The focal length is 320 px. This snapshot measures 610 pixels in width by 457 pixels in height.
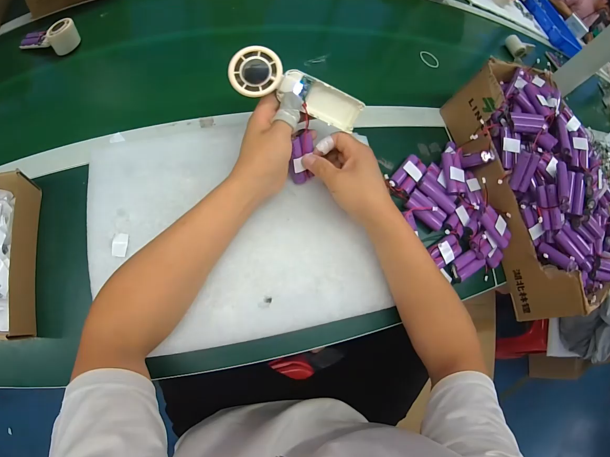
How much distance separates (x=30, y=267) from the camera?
298 mm

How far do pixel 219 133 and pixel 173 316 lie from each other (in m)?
0.25

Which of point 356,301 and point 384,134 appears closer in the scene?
point 356,301

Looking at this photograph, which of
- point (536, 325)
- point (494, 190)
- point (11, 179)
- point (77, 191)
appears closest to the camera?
point (11, 179)

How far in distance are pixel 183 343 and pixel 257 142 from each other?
241mm

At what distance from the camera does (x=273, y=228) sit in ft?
1.31

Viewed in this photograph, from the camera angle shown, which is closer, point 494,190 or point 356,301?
point 356,301

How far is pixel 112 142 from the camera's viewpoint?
1.242ft

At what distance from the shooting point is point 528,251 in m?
0.42

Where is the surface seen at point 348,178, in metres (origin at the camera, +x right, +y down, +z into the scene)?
(0.050, -0.057, 0.362)

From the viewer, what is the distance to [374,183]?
0.36 m

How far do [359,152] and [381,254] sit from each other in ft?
0.42

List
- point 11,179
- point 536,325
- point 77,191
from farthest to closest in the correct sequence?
point 536,325 > point 77,191 > point 11,179

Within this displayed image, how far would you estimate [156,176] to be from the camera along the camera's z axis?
380mm

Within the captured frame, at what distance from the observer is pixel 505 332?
4.584 feet

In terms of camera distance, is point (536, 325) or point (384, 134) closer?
point (384, 134)

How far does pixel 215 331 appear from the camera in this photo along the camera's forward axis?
0.35 meters

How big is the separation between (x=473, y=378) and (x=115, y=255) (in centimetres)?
45.2

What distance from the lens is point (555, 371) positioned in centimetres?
135.4

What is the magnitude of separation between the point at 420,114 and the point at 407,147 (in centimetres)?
8.3

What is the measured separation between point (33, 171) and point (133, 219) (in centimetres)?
19.6

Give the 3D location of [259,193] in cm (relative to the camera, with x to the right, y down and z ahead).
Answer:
(-4.8, -3.7, 33.7)

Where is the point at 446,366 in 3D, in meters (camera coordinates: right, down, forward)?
(0.180, 0.170, 0.349)
